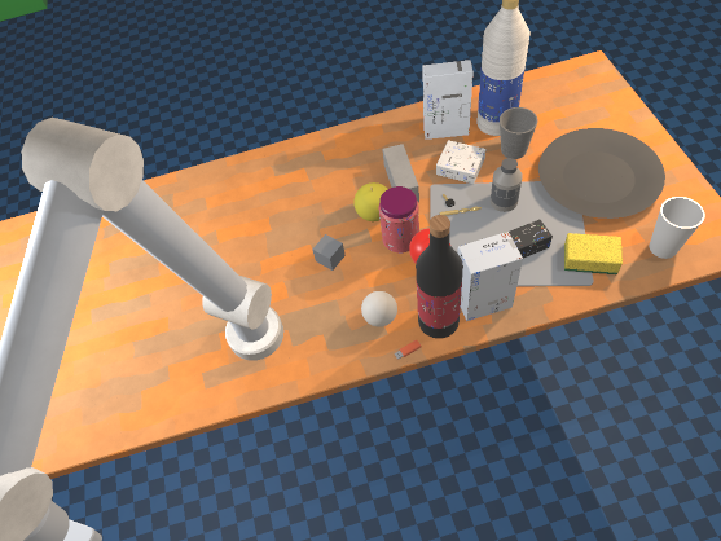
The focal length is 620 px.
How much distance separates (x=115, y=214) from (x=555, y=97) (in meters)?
1.10

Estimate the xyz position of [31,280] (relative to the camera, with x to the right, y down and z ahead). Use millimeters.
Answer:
(-335, 10, 618)

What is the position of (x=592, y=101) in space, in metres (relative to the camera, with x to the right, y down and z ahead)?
(0.526, -0.384, 1.423)

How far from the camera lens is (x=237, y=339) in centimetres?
113.8

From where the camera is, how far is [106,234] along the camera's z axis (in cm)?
135.5

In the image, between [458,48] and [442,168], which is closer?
[442,168]

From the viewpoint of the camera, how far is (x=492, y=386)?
73.42 inches

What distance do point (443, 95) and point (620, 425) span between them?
1.09m

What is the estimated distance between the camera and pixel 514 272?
1.05m

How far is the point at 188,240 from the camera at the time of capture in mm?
817

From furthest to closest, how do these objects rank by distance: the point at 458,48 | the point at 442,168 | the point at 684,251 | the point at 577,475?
the point at 458,48, the point at 577,475, the point at 442,168, the point at 684,251

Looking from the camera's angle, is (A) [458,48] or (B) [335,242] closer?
(B) [335,242]

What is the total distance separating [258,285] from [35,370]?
44.7 centimetres

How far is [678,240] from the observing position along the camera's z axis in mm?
1120

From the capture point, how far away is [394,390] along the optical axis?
6.196ft

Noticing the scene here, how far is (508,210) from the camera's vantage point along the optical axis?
4.170 ft

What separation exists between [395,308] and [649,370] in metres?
1.09
